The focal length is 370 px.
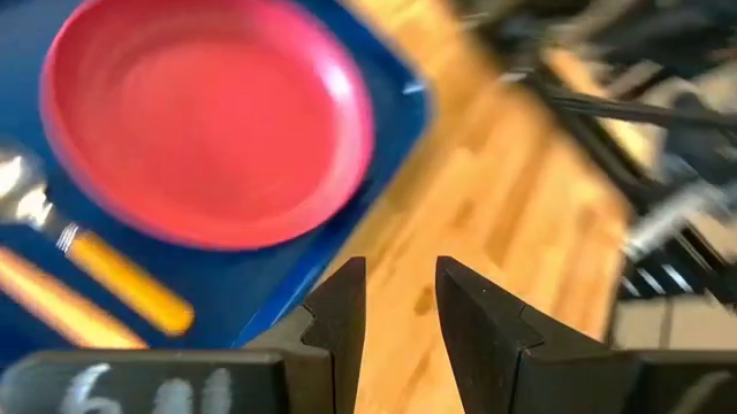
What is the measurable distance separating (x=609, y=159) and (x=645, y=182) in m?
0.085

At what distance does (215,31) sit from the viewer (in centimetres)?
34.6

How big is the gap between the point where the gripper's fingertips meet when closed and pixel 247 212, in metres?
0.231

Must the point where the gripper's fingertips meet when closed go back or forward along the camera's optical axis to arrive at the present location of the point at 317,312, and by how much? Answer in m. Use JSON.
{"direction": "back", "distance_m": 0.038}

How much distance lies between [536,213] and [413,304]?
243 mm

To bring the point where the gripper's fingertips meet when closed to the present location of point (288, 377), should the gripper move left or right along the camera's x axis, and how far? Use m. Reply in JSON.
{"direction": "left", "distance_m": 0.018}

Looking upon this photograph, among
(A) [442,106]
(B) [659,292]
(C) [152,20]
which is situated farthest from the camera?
(B) [659,292]

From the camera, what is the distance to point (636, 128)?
68.8 centimetres

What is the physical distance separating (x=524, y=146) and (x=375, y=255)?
309mm

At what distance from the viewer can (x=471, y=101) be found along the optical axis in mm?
515

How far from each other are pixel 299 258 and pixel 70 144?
18.5 centimetres

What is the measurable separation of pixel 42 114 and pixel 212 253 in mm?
159

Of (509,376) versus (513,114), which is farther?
(513,114)

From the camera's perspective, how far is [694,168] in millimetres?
570

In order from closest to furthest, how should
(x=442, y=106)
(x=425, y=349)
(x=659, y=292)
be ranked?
(x=425, y=349) < (x=442, y=106) < (x=659, y=292)

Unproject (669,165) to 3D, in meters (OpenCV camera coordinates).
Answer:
(0.503, -0.076, 0.622)

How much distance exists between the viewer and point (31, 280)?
241 mm

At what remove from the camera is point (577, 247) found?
534 mm

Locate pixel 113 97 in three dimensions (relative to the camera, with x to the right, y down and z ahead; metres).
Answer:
(-0.200, -0.088, 0.287)

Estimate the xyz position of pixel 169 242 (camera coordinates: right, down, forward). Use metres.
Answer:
(-0.157, 0.025, 0.289)

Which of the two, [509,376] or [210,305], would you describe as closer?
[509,376]

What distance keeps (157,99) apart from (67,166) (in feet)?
0.272

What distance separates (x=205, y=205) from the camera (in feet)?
0.970

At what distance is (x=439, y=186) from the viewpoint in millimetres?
441

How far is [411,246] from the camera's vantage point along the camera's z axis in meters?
0.399

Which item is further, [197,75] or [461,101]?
[461,101]

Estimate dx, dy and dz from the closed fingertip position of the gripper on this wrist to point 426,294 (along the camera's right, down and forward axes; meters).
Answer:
(0.048, 0.070, 0.280)
